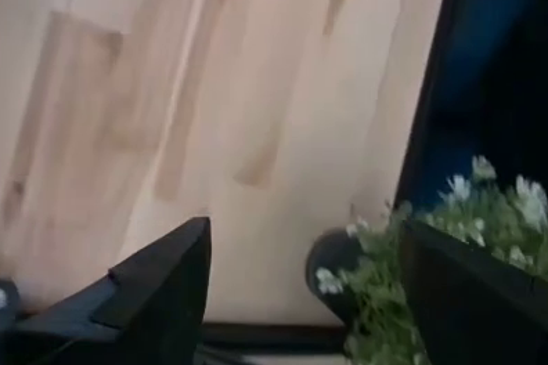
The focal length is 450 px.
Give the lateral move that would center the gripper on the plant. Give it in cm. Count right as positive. 12.4
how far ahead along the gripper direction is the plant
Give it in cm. 13.2
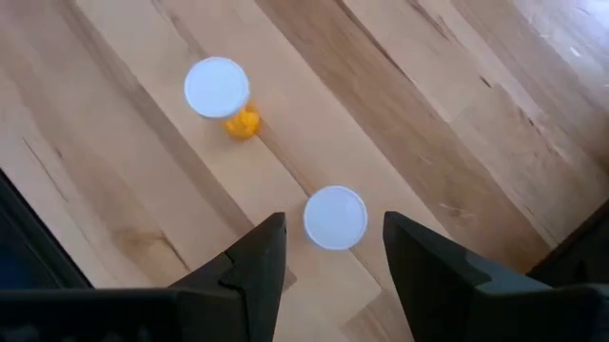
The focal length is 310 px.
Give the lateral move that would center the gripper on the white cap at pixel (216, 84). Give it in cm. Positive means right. -5.0
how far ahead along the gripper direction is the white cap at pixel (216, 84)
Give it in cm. 3.7
